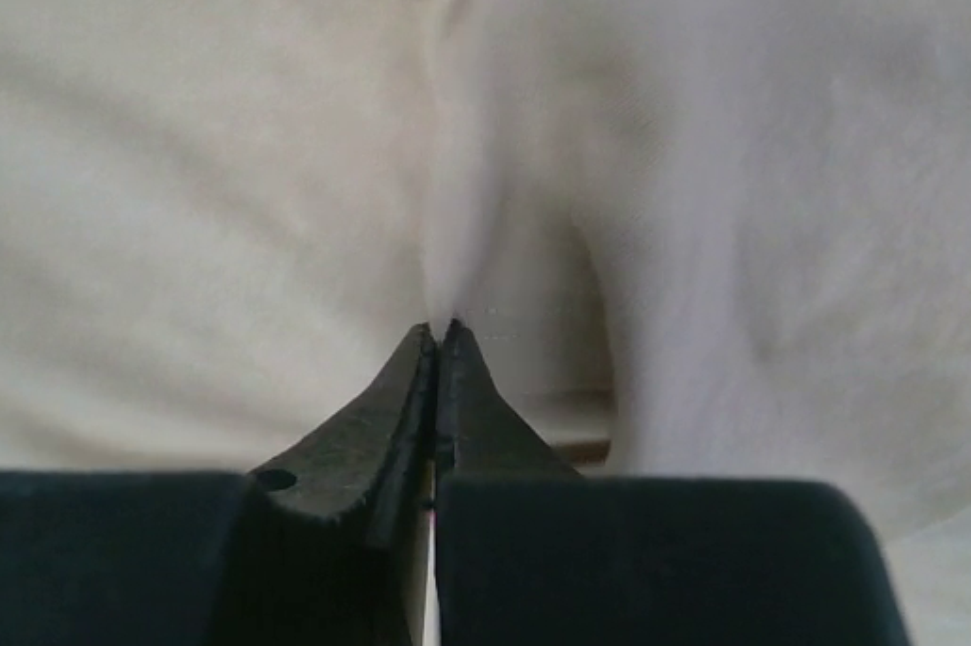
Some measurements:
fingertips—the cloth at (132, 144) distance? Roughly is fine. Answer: Approximately 7 centimetres.
